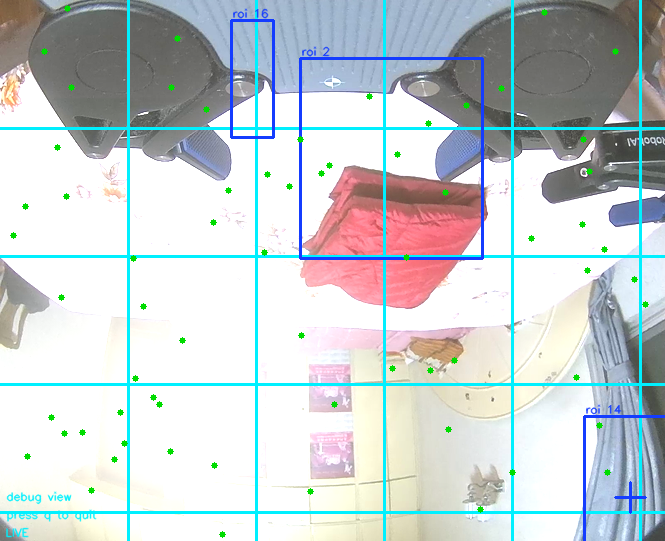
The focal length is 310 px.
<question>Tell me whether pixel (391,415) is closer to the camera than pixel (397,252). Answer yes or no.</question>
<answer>No</answer>
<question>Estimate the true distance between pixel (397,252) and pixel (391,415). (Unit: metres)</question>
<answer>It comes to 2.65 m.</answer>
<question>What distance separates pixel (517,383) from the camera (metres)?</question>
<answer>That's 1.37 m.</answer>
